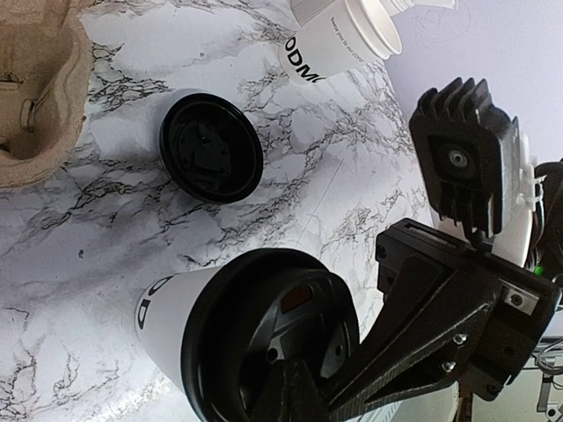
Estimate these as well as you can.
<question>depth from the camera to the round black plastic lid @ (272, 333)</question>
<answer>3.7 inches.</answer>
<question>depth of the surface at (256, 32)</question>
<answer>11.8 inches.</answer>
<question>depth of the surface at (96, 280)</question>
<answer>6.1 inches.</answer>
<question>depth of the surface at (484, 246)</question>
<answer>4.9 inches.</answer>
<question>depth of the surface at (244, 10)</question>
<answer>11.5 inches.</answer>
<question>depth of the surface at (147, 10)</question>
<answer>7.9 inches.</answer>
